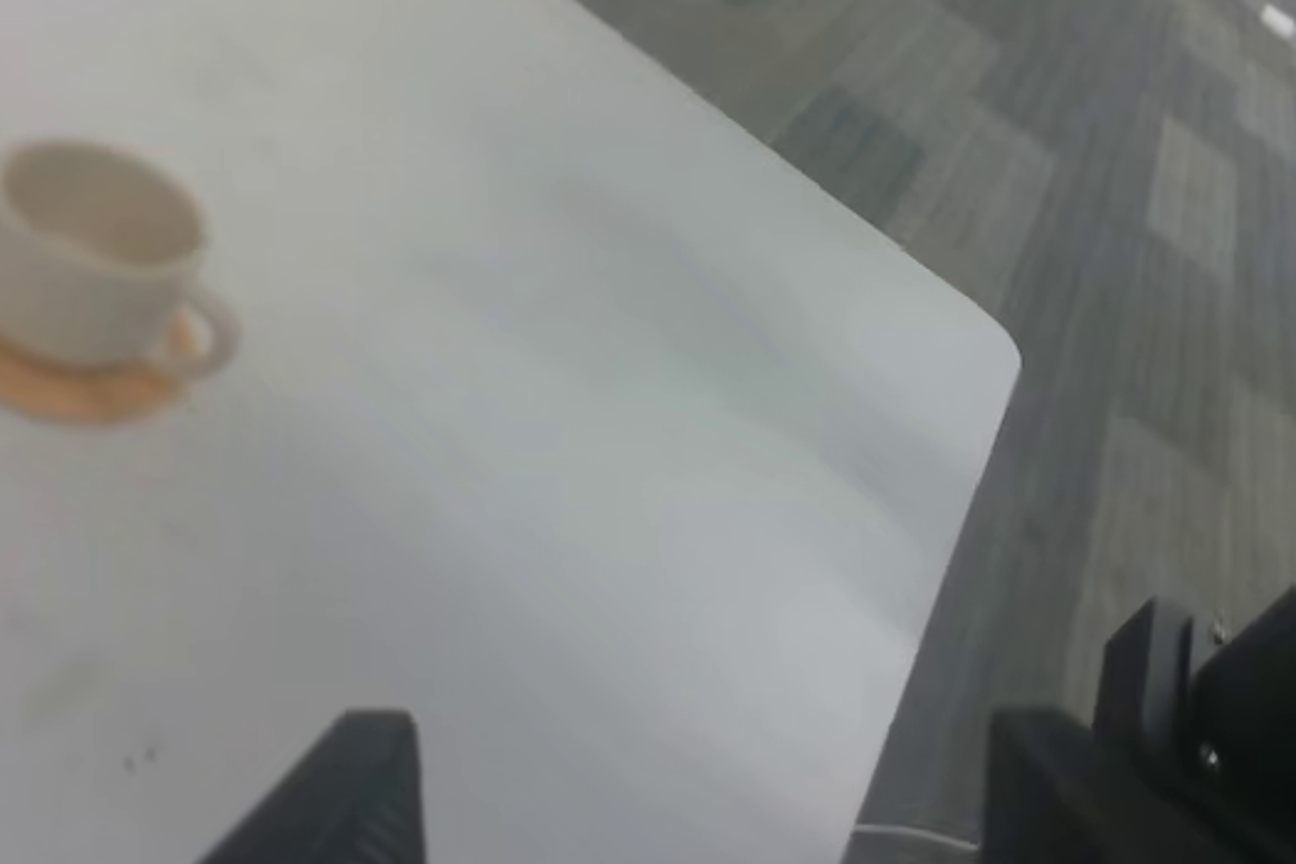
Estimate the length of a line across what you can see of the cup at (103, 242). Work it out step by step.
Real span ≈ 6.1 cm
Edges: (92, 367), (113, 149)
Span in pixels = √((113 − 92)² + (367 − 149)²) = 219 px
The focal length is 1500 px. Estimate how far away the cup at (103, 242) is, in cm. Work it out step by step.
Depth = focal length × real span ÷ span in pixels = 1500 × 6.1 ÷ 219 = 41.8 cm
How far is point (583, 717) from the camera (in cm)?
40.4
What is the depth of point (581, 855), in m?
0.37
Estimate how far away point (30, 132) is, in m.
0.46
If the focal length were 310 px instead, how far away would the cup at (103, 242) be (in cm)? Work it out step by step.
Depth = focal length × real span ÷ span in pixels = 310 × 6.1 ÷ 219 = 8.6 cm
